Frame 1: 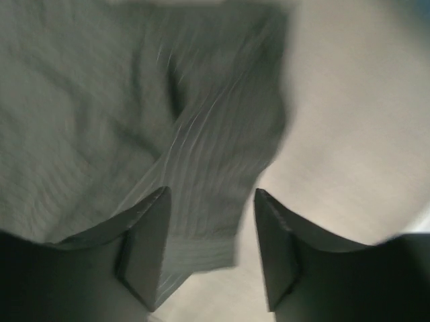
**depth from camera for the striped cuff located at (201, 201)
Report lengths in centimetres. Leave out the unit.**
32.2

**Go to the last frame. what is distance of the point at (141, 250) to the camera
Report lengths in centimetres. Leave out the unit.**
8.8

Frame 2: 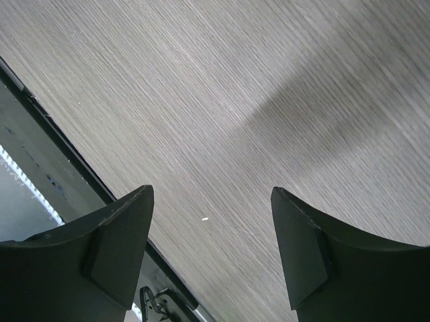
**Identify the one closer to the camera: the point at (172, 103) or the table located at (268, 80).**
table located at (268, 80)

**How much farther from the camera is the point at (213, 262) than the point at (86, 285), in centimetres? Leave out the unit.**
22.6

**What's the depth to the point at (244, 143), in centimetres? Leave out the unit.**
22.9

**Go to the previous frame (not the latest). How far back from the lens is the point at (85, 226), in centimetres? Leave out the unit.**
32.1

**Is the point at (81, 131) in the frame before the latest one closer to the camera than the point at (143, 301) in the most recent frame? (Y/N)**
Y.

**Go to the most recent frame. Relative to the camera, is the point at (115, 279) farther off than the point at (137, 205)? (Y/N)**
N.

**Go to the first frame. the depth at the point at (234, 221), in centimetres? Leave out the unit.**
33.4

